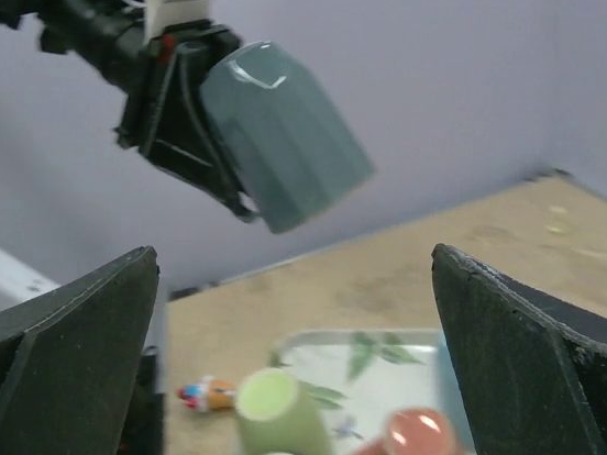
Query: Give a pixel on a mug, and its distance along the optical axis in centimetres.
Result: <288, 136>, 28.7 cm
